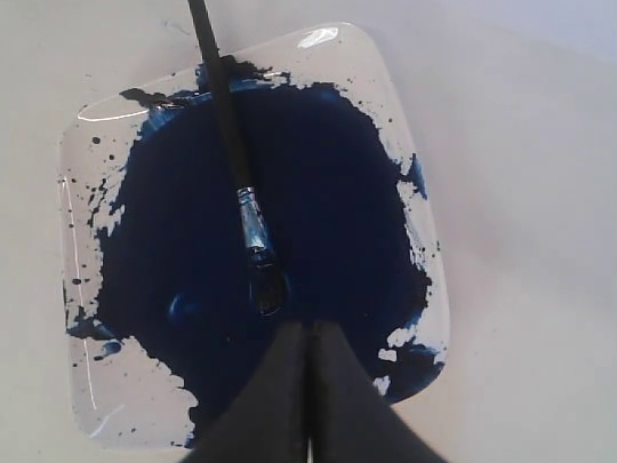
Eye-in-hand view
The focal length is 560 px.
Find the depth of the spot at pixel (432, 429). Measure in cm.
29 centimetres, roughly.
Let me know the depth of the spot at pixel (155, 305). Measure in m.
It's about 0.36 metres away.
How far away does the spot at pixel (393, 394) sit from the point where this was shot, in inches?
It's about 12 inches away.
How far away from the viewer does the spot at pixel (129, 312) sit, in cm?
36 centimetres, roughly.
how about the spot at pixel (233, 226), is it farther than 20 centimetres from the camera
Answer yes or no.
yes
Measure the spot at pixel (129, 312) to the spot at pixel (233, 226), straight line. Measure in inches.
Looks like 3 inches.
